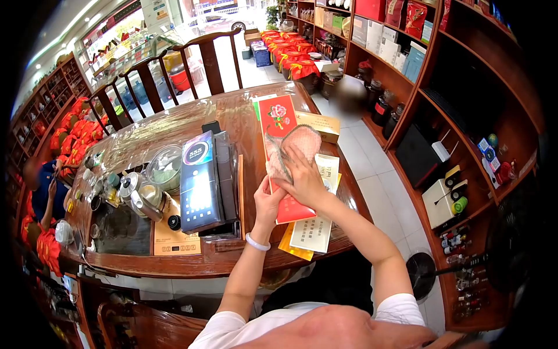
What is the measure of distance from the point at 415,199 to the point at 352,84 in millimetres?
1218

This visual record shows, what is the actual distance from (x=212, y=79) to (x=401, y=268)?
139.9cm

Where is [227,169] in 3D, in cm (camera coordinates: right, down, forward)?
(-12.9, -1.3, 45.1)

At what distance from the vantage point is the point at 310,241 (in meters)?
0.378

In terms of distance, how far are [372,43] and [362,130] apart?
0.846 m

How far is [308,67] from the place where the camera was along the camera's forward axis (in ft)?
5.144

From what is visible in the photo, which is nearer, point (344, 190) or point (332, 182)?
point (332, 182)

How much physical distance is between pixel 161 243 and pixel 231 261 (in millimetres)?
263

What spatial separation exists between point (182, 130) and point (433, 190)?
1623mm

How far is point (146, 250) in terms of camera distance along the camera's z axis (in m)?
0.445

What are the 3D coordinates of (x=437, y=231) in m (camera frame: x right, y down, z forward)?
(1.217, 0.433, 0.893)

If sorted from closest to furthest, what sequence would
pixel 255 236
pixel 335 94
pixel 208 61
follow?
pixel 255 236
pixel 208 61
pixel 335 94

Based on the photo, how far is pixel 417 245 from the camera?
0.950 meters

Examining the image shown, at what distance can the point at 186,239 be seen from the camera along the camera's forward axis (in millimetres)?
483

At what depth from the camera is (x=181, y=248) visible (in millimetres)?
467

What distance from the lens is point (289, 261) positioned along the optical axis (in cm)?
42.5

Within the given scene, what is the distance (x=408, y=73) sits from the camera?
86.2 centimetres

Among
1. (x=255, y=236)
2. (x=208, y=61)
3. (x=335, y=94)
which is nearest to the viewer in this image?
(x=255, y=236)

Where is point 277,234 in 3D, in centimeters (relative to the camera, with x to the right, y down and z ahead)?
(-0.1, 16.1, 46.0)

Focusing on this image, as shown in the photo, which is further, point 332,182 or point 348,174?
point 348,174

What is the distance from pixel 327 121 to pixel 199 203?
500 millimetres

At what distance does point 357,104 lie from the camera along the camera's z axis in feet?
5.130

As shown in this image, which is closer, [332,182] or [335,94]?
[332,182]
